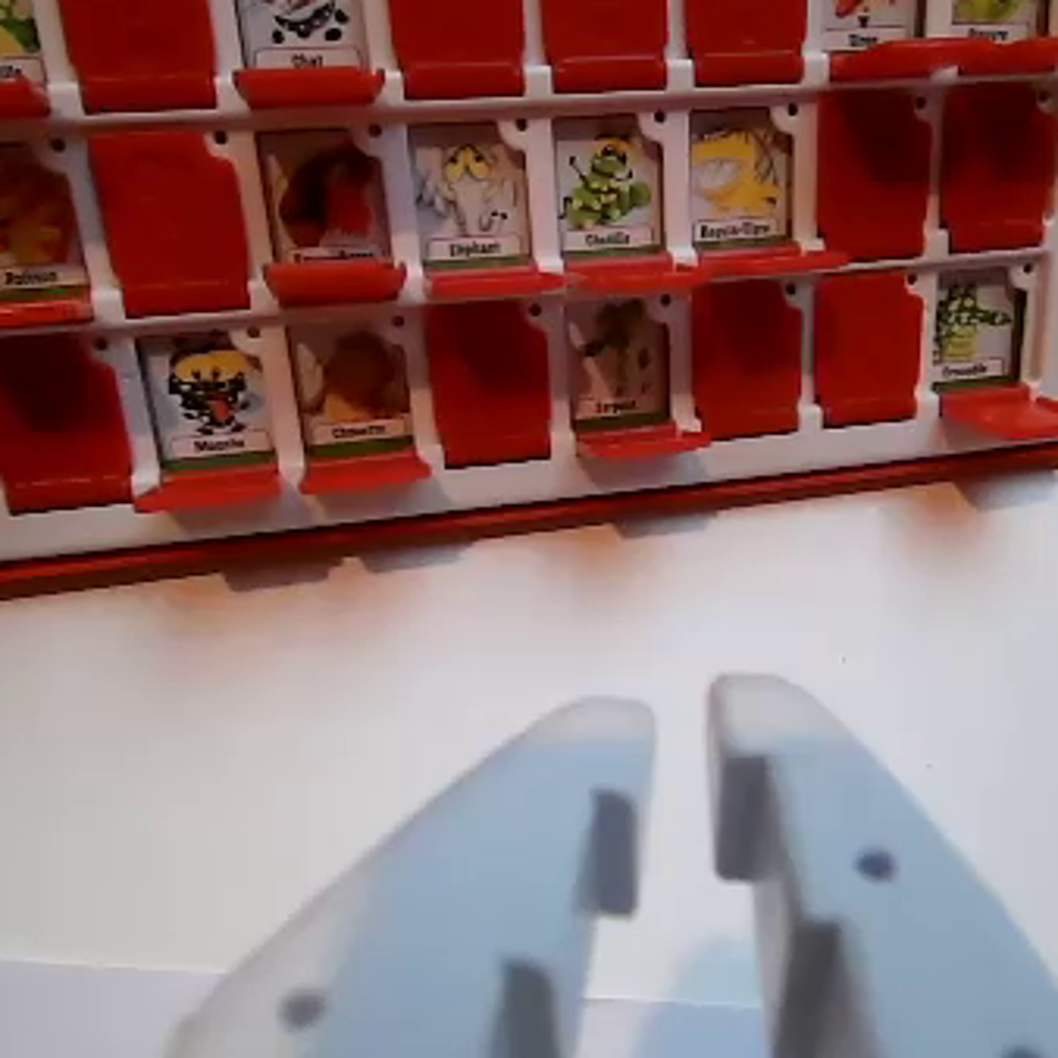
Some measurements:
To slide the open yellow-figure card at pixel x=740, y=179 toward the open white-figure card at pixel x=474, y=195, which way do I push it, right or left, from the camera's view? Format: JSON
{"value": "left"}
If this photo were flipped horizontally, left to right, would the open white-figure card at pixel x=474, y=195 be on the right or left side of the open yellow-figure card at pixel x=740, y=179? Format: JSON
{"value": "right"}
